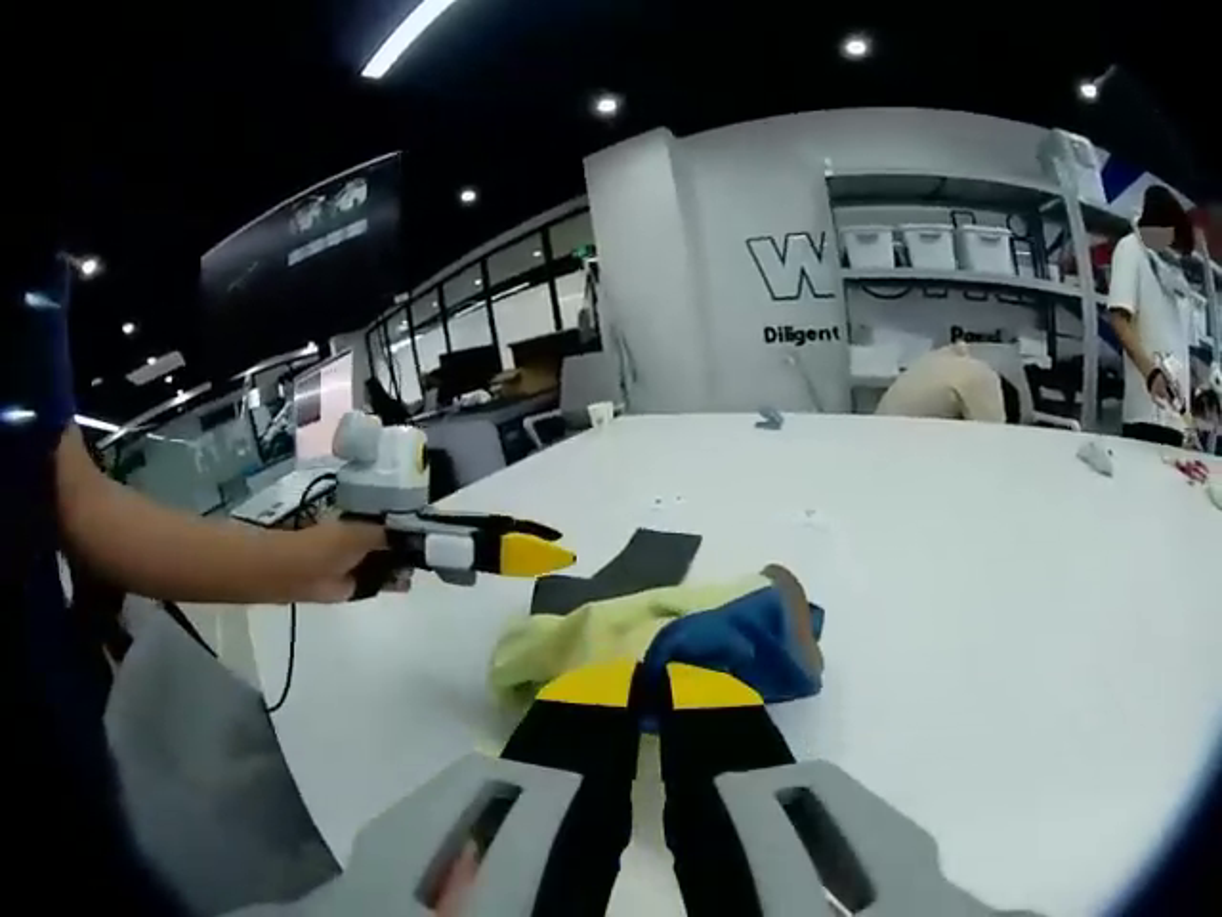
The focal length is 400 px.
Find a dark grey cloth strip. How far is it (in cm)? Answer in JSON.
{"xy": [655, 562], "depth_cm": 46.1}
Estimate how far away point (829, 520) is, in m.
0.48
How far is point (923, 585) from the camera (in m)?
0.32
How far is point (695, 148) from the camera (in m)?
2.19
